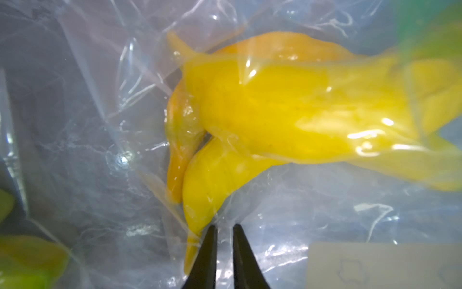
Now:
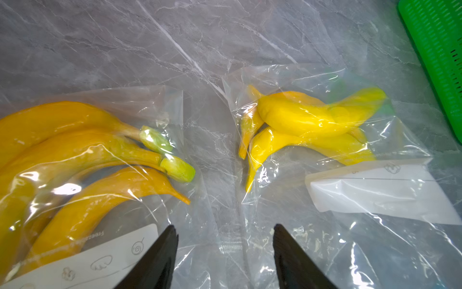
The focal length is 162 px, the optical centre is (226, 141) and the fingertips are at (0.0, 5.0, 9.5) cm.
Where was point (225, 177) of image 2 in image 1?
[154, 245]
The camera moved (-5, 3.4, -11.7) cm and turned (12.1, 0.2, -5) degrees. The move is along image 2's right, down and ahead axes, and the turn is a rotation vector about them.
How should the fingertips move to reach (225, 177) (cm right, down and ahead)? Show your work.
Same point in image 1: (154, 245)
Lens distortion: small
With the camera's turn undone = (154, 245) rotated by (-12.1, -0.2, 5) degrees = (128, 293)
Disparity in y = 293 - 177 = 116 px
Pixels from centre = 293 - 141 = 152 px
Depth = (focal length * move down - pixels from centre * move ahead) / disparity = (162 * 3.4 - 152 * (-11.7)) / 116 = (550.8 - (-1778.4)) / 116 = 2329.2 / 116 = 20.1 cm
Right of the camera ≈ -0.2 cm
Down from the camera ≈ 4.2 cm
Offset = (right, down, depth) - fingertips = (-0.2, 4.2, 20.1) - (0.0, 5.0, 9.5) = (-0.2, -0.8, 10.6) cm
If I closed now, would that point be between the fingertips? no
